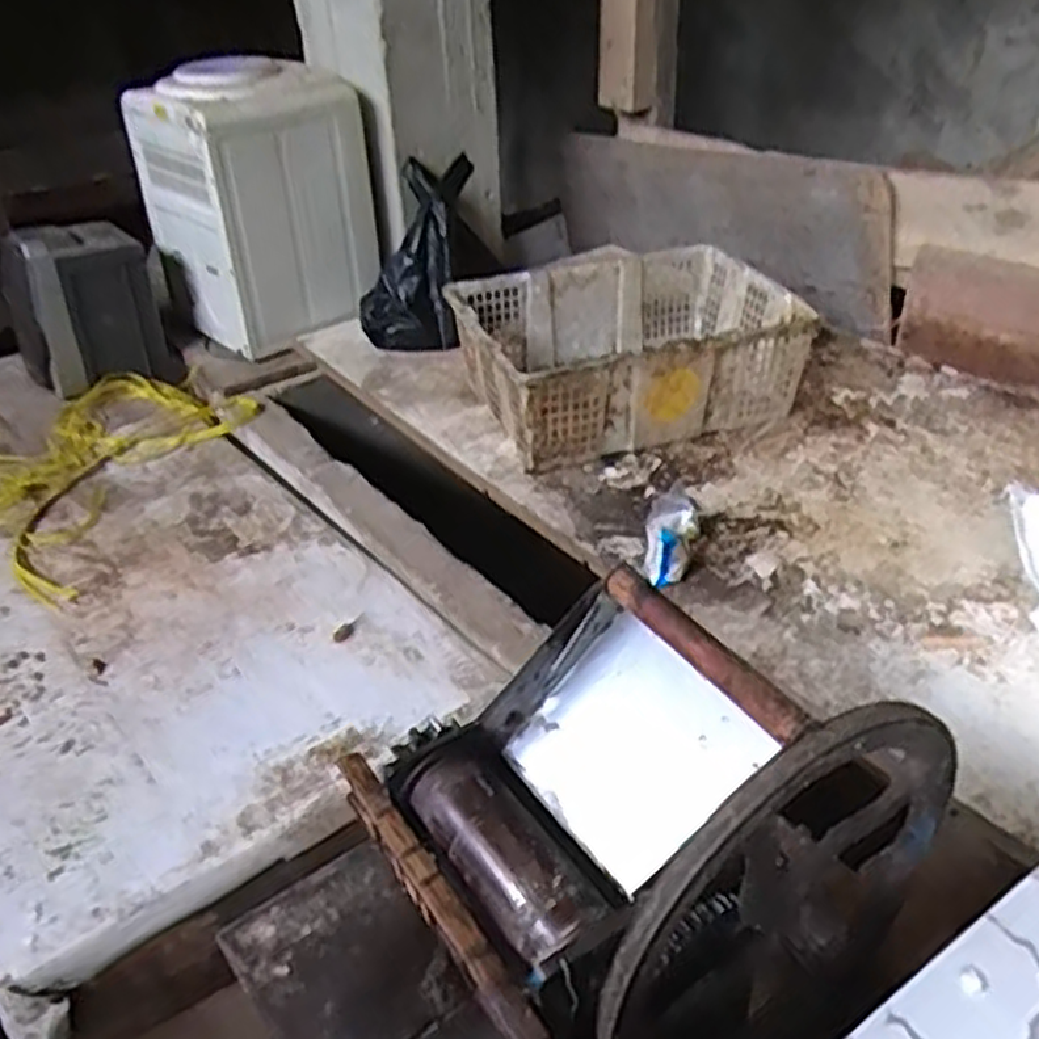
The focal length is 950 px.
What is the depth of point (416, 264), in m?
1.578
